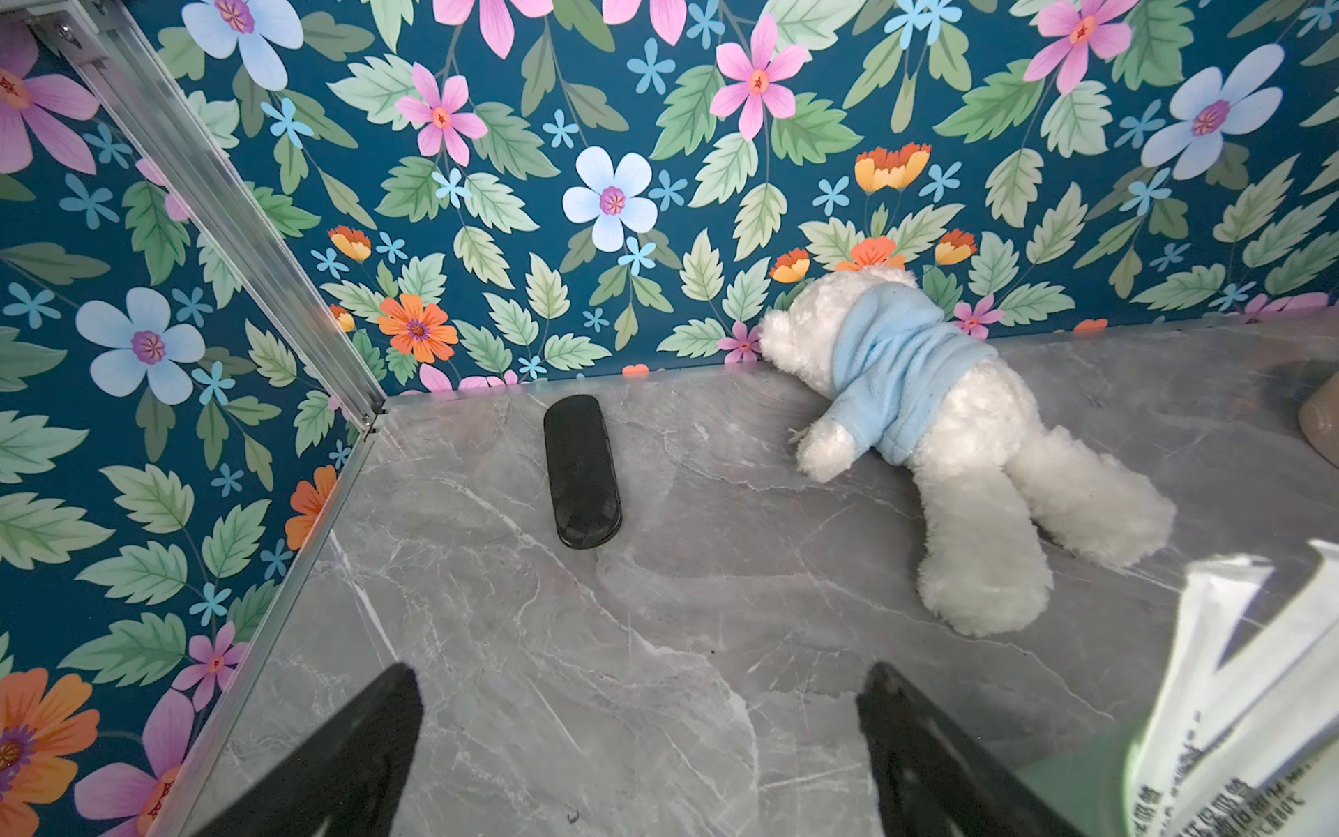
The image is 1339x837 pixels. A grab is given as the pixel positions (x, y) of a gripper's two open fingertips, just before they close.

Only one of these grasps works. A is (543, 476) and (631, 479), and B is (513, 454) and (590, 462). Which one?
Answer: A

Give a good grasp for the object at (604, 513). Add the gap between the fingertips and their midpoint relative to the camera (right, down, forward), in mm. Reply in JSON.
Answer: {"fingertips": [[544, 485], [625, 462]], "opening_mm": 80, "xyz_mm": [-60, 48, 451]}

